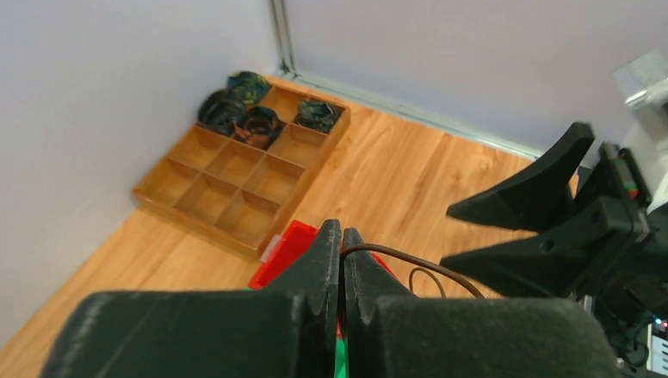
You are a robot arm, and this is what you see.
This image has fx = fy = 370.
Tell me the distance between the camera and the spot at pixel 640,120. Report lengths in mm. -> Depth: 188mm.
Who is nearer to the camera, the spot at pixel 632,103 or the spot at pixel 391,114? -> It looks like the spot at pixel 632,103 is nearer.
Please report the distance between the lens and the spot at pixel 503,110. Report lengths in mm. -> That's 751mm.
